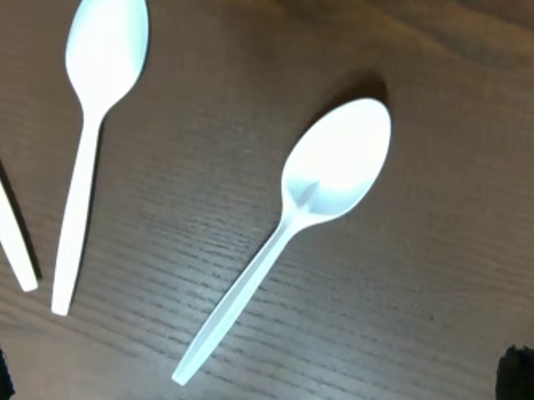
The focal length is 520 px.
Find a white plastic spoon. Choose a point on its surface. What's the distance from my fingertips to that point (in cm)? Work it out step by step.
Where the fingertips would meet: pixel (242, 377), depth ≈ 9.5 cm
White plastic spoon: pixel (336, 158), depth ≈ 22.8 cm
Forward = object depth − fingertip depth = 22.8 − 9.5 = 13.3 cm
Right of the fingertips ≈ 4.0 cm
Down from the fingertips ≈ -4.9 cm
Total distance = √(forward² + right² + down²) = √(13.3² + 4.0² + (-4.9)²) = 14.7 cm
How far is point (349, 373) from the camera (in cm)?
25.6
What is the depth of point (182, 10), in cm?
23.7
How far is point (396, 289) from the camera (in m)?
0.25
